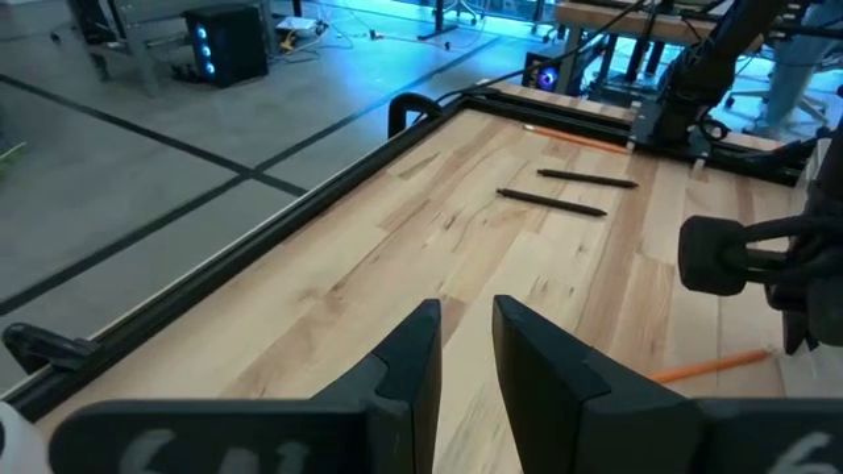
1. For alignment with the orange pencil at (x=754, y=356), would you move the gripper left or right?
Right
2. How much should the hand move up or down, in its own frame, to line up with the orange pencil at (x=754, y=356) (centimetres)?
Down 17.4 cm
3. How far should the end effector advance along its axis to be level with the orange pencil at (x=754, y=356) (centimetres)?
23.0 cm
